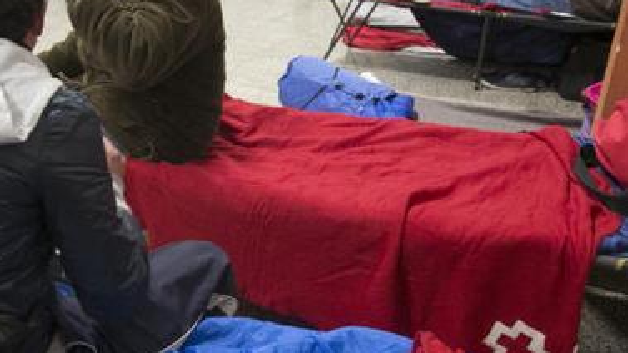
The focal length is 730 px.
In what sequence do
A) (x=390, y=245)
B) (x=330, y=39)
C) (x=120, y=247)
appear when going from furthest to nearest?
(x=330, y=39), (x=390, y=245), (x=120, y=247)

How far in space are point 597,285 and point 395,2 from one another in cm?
221

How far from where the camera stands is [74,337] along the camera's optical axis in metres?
1.30

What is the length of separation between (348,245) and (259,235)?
0.25m

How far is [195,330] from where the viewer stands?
158 cm

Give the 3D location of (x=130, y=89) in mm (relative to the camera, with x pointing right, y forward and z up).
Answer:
(-512, 1967, 243)

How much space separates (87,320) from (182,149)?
32.1 inches

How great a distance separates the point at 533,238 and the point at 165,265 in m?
0.89

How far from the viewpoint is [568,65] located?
169 inches

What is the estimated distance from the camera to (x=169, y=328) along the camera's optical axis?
58.4 inches

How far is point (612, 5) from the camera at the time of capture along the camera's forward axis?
3.94 metres

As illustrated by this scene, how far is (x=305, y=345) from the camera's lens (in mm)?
1572

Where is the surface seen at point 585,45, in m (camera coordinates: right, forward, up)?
(1.43, 4.19, 0.71)

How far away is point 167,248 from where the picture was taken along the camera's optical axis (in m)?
1.67

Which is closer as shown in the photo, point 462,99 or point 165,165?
point 165,165

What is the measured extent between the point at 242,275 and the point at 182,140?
16.7 inches

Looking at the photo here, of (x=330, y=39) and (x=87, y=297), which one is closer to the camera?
(x=87, y=297)

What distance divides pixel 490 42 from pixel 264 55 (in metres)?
1.35

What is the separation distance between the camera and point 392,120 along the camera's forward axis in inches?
98.9

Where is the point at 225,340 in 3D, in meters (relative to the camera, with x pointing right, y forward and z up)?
(-0.20, 1.57, -0.35)

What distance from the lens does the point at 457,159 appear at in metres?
2.31

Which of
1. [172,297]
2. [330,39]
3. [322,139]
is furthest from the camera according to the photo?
[330,39]

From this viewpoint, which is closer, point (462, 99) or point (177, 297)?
point (177, 297)
